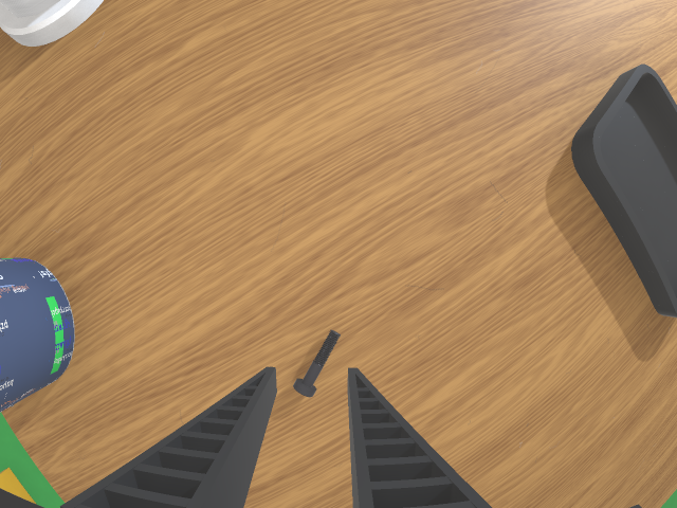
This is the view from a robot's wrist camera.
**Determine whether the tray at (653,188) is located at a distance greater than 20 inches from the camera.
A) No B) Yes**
A

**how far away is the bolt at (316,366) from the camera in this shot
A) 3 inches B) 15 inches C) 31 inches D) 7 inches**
D

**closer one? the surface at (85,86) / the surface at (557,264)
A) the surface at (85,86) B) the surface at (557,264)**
A

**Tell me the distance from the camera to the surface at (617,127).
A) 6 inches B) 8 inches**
B

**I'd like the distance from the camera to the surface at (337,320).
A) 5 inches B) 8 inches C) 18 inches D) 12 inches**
B

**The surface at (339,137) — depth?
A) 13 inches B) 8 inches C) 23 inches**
B

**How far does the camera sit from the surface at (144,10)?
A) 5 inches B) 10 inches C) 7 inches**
C

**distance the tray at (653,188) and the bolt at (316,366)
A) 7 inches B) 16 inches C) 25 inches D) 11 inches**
D

